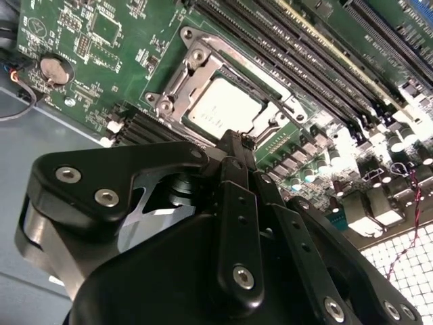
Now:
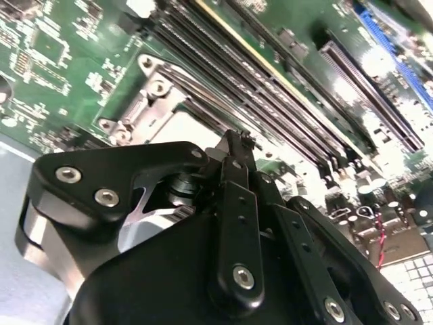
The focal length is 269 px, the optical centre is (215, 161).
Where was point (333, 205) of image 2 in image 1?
[366, 168]
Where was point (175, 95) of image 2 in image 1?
[212, 62]
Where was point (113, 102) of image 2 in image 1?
[157, 75]
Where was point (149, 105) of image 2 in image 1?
[190, 75]
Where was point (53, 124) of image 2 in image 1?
[106, 101]
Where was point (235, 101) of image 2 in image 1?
[267, 65]
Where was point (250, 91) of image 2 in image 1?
[281, 53]
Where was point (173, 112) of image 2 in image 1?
[211, 79]
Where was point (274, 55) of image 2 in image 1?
[301, 14]
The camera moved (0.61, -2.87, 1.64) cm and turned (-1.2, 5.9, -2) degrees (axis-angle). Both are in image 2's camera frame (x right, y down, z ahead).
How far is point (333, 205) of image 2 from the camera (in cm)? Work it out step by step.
Same point in image 1: (366, 168)
Lens distortion: small
Without the rotation = (366, 168) rotated by (1.2, -5.9, 2) degrees = (331, 167)
Shift in y = 167 - 205 = -38 px
Pixels from centre = 167 - 161 = 6 px
Depth = (focal length * move down - pixels from centre * move ahead) / shift = (269 * (-2.87) - 6 * 1.64) / (-38) = (-772.03 - 9.84) / (-38) = -781.87 / (-38) = 20.6 cm
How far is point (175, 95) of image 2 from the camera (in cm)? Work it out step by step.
Same point in image 1: (212, 62)
Lens distortion: small
Without the rotation = (212, 62) rotated by (1.2, -5.9, 2) degrees = (188, 54)
Shift in y = 54 - 95 = -41 px
Pixels from centre = 54 - 161 = -107 px
Depth = (focal length * move down - pixels from centre * move ahead) / shift = (269 * (-2.87) - (-107) * 1.64) / (-41) = (-772.03 - (-175.48)) / (-41) = -596.55 / (-41) = 14.5 cm
